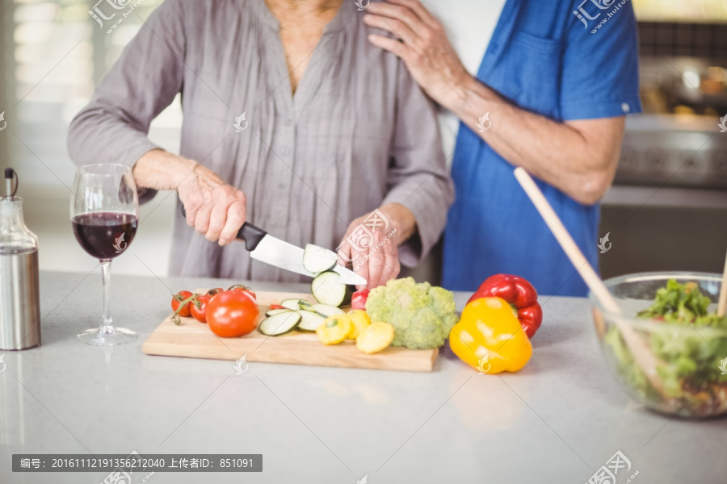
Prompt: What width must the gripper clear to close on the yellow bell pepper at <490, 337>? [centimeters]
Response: 8.8 centimeters

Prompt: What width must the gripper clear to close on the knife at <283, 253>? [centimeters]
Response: 3.3 centimeters

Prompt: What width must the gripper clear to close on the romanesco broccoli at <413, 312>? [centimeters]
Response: 10.1 centimeters

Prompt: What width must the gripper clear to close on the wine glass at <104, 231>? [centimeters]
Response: 7.0 centimeters

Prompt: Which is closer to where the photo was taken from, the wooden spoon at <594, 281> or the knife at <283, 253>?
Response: The wooden spoon

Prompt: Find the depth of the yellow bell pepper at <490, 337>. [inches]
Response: 46.2 inches

